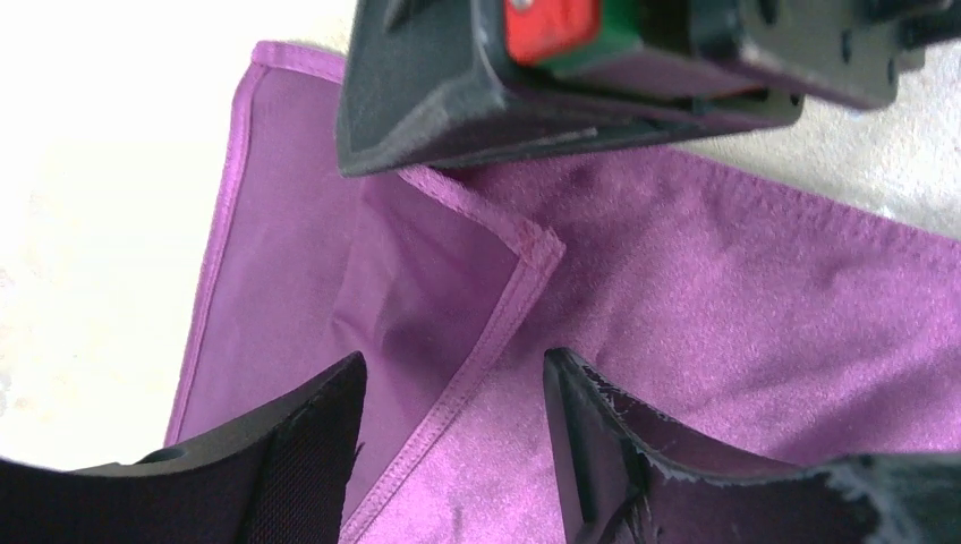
Give me the side offset to the cloth seen at (758, 305), measured from the fingertips. Use centimeters. Answer: About 8.4 centimeters right.
